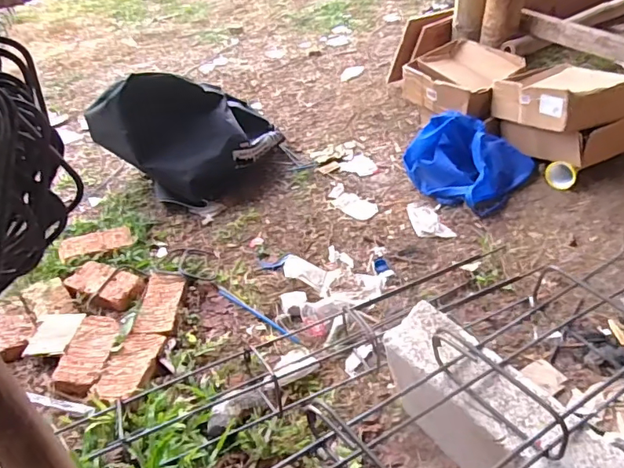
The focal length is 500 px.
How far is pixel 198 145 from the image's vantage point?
130.0cm

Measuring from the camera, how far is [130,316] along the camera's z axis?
1046mm

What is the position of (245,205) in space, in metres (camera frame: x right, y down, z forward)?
(-0.181, -0.078, 1.356)

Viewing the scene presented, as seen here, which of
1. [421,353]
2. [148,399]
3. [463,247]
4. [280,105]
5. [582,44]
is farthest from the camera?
[280,105]

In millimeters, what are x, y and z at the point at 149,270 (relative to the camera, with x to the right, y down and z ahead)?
(-374, 84, 1153)

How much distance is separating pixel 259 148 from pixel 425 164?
451 millimetres

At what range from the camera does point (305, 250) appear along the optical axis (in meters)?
1.223

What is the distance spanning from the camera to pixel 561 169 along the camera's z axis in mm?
1268

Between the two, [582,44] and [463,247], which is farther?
[582,44]

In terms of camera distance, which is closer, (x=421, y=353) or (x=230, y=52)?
(x=421, y=353)

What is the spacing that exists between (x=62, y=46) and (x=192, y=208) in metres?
1.706

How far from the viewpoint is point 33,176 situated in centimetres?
43.2

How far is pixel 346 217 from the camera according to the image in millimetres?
1296

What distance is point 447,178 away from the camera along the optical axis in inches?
51.41

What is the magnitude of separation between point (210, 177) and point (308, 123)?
0.485 metres

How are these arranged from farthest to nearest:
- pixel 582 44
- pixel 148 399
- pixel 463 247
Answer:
pixel 582 44 → pixel 463 247 → pixel 148 399

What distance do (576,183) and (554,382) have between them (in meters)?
0.574

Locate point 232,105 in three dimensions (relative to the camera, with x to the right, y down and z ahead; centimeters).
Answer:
(-22.1, -35.8, 139.5)

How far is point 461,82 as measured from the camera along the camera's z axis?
1401 millimetres

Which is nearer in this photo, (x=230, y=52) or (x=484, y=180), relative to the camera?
(x=484, y=180)

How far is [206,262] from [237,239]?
4.27 inches

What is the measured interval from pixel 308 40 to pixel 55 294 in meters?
1.639

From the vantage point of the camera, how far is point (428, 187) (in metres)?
1.328
